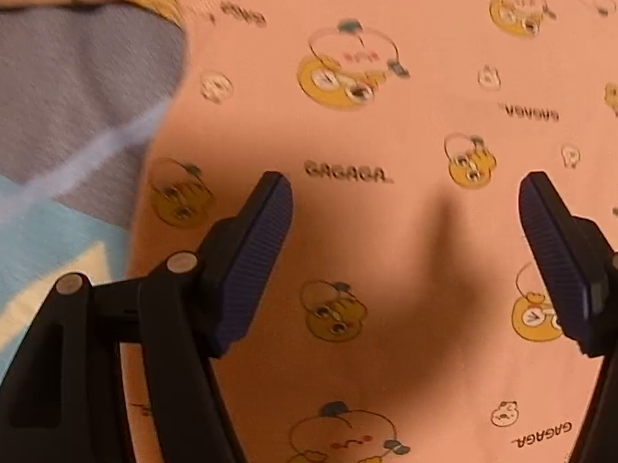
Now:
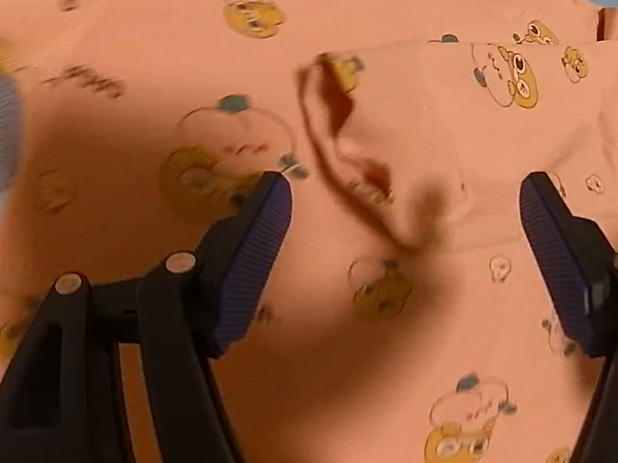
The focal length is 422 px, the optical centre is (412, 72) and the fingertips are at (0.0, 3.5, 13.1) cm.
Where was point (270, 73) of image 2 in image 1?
[375, 6]
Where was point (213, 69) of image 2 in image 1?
[331, 4]
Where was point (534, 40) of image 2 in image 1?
out of view
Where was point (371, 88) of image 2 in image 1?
[453, 12]
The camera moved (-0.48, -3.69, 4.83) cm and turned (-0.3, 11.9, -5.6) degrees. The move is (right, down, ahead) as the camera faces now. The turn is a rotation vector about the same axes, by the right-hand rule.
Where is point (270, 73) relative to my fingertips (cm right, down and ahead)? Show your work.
In image 1: (375, 6)
Lens distortion: small
Corrected for the turn = (375, 6) rotated by (0.3, -11.9, 5.6) degrees = (291, -7)
Disparity in y = -7 - 73 = -80 px
Pixels from centre = -7 - 72 = -79 px
Depth = (focal length * move down - pixels from centre * move ahead) / disparity = (422 * (-3.69) - (-79) * 4.83) / (-80) = (-1557.18 - (-381.57)) / (-80) = -1175.61 / (-80) = 14.7 cm
Right of the camera ~ -5.2 cm
Down from the camera ~ 0.1 cm
From the fingertips = (right, down, depth) - fingertips = (-5.2, 0.1, 14.7) - (0.0, 3.5, 13.1) = (-5.2, -3.4, 1.6) cm
Would closing now pinch that exact spot? no
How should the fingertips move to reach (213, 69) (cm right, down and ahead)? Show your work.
In image 1: (331, 4)
Lens distortion: noticeable, but triangulation still works here
Corrected for the turn = (331, 4) rotated by (0.3, -11.9, 5.6) degrees = (243, -15)
Disparity in y = -15 - 69 = -84 px
Pixels from centre = -15 - 72 = -87 px
Depth = (focal length * move down - pixels from centre * move ahead) / disparity = (422 * (-3.69) - (-87) * 4.83) / (-84) = (-1557.18 - (-420.21)) / (-84) = -1136.97 / (-84) = 13.5 cm
Right of the camera ~ -6.9 cm
Down from the camera ~ -0.1 cm
From the fingertips = (right, down, depth) - fingertips = (-6.9, -0.1, 13.5) - (0.0, 3.5, 13.1) = (-6.9, -3.6, 0.4) cm
Would closing now pinch that exact spot? no
